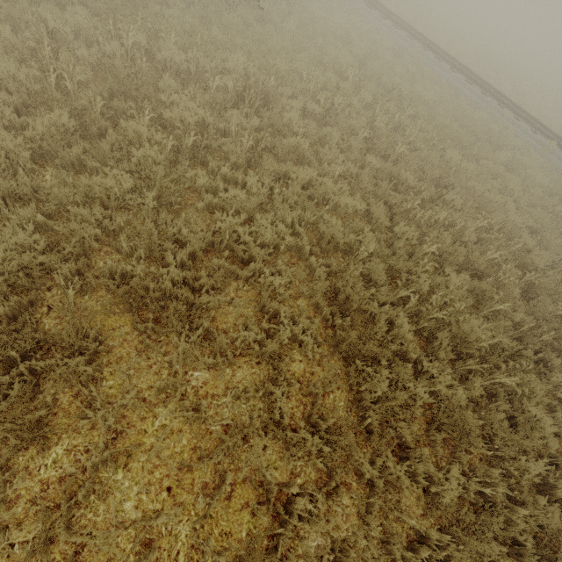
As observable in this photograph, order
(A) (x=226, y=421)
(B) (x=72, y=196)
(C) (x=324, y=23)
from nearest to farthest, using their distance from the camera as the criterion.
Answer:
(A) (x=226, y=421)
(B) (x=72, y=196)
(C) (x=324, y=23)

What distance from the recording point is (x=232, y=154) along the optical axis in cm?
576

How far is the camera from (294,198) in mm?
5574

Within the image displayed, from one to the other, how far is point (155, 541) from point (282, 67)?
10308 millimetres

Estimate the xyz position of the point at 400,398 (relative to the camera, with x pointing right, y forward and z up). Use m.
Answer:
(1.55, 3.63, -1.52)

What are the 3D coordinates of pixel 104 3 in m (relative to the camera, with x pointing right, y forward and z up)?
(-4.41, 7.00, 6.92)

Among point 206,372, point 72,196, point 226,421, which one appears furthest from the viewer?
point 72,196

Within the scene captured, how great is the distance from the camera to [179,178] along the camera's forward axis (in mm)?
5016

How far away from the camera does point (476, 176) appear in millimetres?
9406

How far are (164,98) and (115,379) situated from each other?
5170mm

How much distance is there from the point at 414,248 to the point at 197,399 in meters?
5.20

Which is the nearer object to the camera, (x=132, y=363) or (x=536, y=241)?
(x=132, y=363)

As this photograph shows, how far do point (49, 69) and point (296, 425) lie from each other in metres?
7.05

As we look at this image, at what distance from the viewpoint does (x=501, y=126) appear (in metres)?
14.0

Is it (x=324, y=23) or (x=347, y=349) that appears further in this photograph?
(x=324, y=23)

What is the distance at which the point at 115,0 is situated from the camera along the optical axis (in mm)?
6637

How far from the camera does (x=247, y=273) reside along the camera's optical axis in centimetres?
436

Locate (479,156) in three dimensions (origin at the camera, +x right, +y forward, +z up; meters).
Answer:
(7.44, 10.55, 4.67)

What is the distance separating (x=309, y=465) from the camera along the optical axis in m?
3.23

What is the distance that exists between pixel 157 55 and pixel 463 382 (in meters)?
8.94

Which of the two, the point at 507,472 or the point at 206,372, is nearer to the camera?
the point at 206,372

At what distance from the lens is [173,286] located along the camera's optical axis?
4008mm
